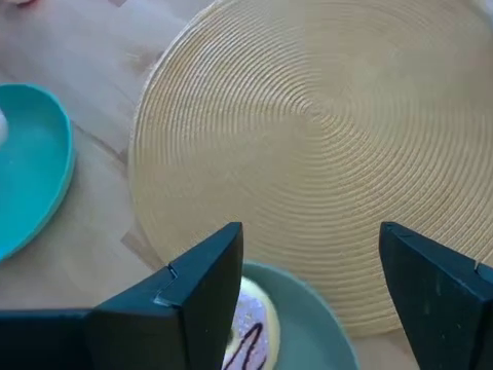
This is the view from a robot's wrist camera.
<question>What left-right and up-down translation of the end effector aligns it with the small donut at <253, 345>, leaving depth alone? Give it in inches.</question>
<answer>left 1 inch, down 5 inches</answer>
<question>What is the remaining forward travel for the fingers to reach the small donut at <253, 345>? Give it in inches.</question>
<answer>3 inches</answer>
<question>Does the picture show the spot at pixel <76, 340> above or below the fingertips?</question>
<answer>below</answer>
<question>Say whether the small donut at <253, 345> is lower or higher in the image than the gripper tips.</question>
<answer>lower</answer>
